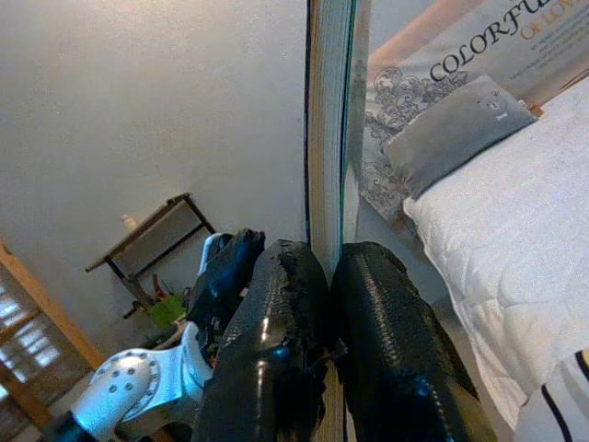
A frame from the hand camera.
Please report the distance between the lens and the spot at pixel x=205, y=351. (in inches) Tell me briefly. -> Approximately 9.0 in.
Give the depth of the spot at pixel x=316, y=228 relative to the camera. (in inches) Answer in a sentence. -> I'd estimate 3.3 in.
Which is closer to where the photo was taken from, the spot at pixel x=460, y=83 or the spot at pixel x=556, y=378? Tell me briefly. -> Should be the spot at pixel x=556, y=378.
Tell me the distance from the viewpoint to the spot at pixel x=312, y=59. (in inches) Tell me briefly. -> Estimated at 3.0 in.
